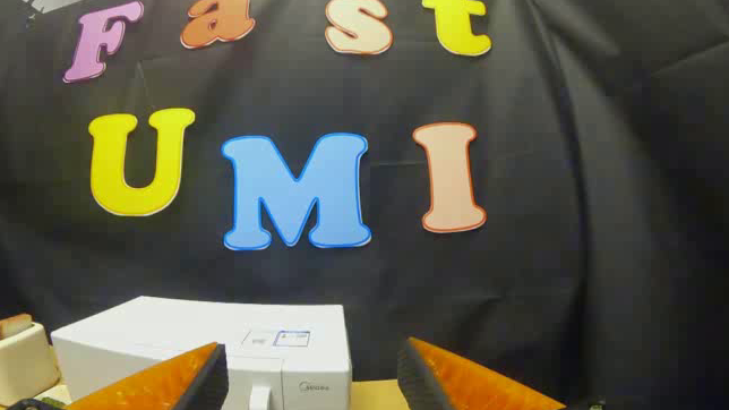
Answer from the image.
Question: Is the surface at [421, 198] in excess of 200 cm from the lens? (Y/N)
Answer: N.

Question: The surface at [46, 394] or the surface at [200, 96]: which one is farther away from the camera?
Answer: surface at [200, 96]

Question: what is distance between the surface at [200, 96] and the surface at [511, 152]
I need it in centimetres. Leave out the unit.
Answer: 76.2

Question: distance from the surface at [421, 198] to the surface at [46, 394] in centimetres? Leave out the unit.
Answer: 96.6

